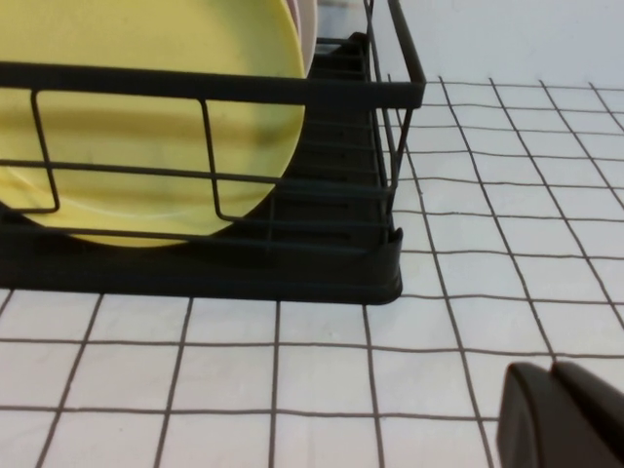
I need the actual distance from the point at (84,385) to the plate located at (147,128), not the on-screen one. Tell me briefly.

About 14.3 cm.

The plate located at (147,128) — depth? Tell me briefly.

33.4 cm.

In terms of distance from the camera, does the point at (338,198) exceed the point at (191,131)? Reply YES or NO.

YES

